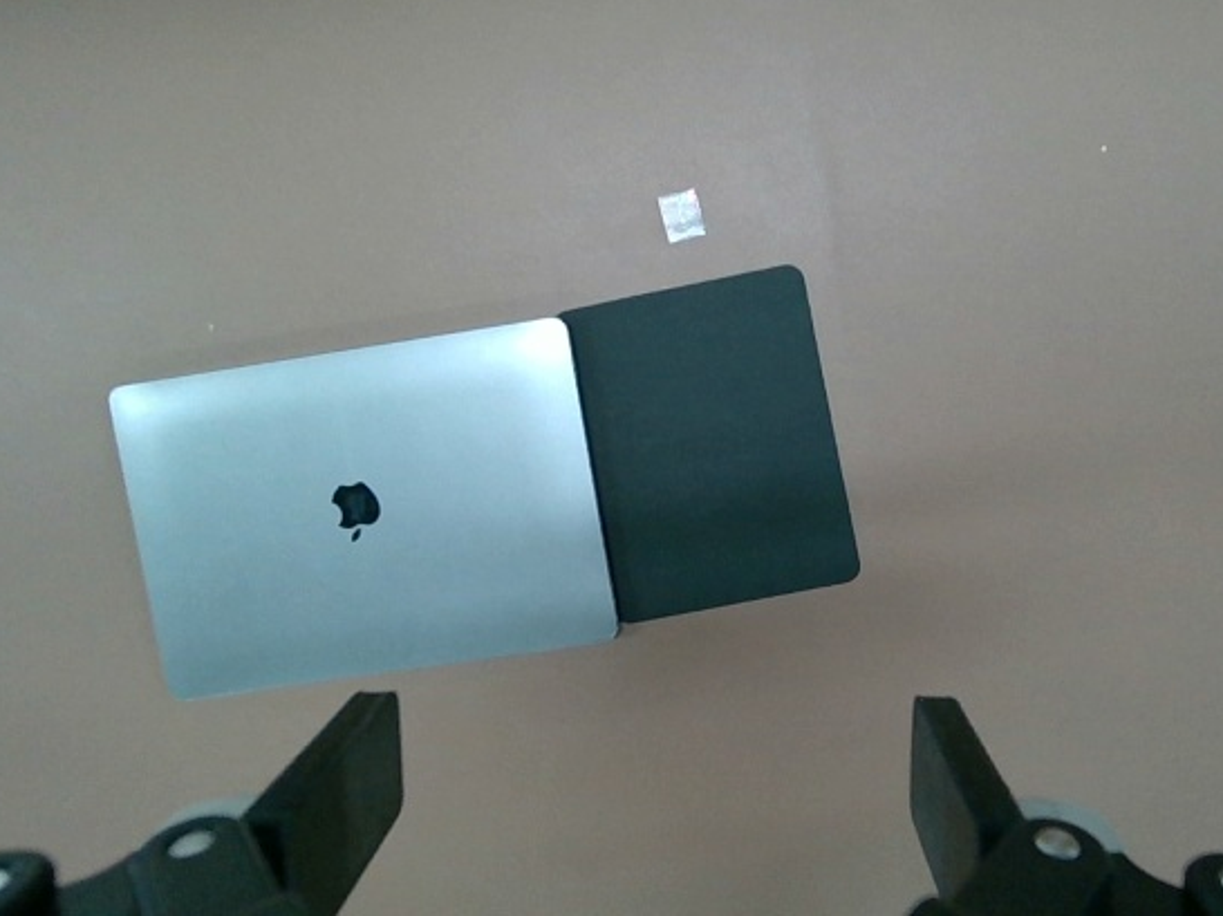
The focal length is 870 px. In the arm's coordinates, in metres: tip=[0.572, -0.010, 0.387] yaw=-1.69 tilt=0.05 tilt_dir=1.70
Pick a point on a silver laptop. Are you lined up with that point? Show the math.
Silver laptop: pixel (363, 511)
Spot straight below the gripper: (724, 425)
Gap right in the picture: about -0.230 m
Gap up in the picture: about -0.051 m
Picture right, in the arm's axes = (cos(yaw), sin(yaw)) = (cos(-1.69), sin(-1.69)) = (-0.119, -0.993)
Picture up, in the arm's axes = (-sin(yaw), cos(yaw)) = (0.993, -0.119)
Move = gap right * picture right + gap up * picture up = -0.230 * (-0.119, -0.993) + (-0.051) * (0.993, -0.119) = (-0.023, 0.234) m
Goal = tip + move = (0.572, -0.010) + (-0.023, 0.234) = (0.549, 0.224) m
Length of the move = sqrt((-0.023)^2 + 0.234^2) = 0.235 m
Lined up (within 0.02 m)? 0.235 >= 0.02, so no
